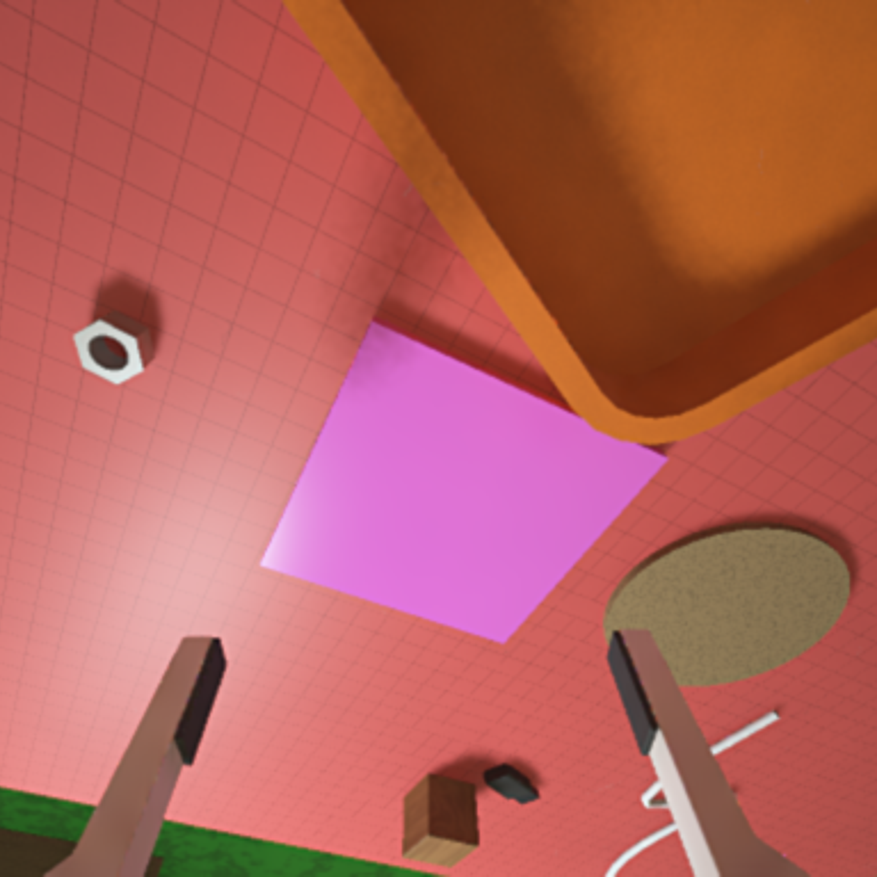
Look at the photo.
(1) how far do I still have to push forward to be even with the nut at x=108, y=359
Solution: 5.1cm
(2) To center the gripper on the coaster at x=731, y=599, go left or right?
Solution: right
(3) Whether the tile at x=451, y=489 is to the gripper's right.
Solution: yes
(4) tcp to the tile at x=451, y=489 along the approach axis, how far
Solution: 5.1cm
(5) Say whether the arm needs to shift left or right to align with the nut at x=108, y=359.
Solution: left
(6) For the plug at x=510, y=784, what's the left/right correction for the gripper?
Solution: 4.6cm right
